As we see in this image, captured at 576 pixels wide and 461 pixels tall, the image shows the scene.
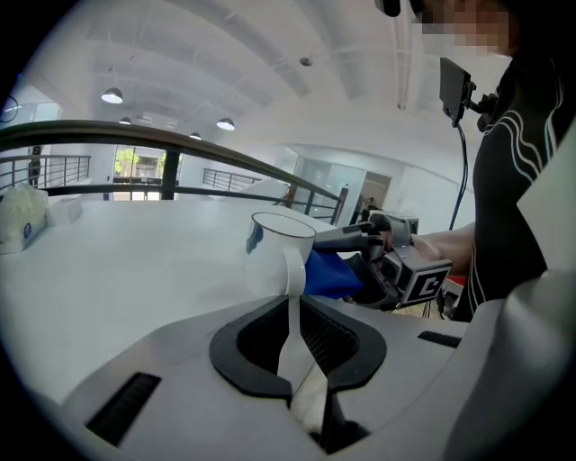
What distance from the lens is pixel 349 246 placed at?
180 mm

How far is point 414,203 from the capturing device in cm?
220.9

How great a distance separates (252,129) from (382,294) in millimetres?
5376

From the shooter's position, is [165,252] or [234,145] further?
[234,145]

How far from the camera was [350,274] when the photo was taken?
0.509 ft

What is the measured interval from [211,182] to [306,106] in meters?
4.601

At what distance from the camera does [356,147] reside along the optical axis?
8.511ft

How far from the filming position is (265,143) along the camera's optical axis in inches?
150.97

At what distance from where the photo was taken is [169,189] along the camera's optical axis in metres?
0.475

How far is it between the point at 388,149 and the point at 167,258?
3.523 meters

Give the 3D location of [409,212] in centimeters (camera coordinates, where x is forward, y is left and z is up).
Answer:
(227.5, -239.9, 37.8)

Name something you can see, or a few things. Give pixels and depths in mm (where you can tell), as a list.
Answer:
- cloth [331, 275]: 149 mm
- mug [274, 254]
- bag [21, 218]

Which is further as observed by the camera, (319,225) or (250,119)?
(250,119)

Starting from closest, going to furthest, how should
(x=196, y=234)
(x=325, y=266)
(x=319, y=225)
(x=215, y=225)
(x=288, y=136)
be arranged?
1. (x=325, y=266)
2. (x=196, y=234)
3. (x=215, y=225)
4. (x=319, y=225)
5. (x=288, y=136)

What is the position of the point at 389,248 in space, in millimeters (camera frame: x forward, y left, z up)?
(164, -134, -24)

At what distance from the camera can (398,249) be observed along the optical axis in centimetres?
15.3

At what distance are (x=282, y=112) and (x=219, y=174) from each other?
137.33 inches

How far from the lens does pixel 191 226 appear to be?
29.1 centimetres
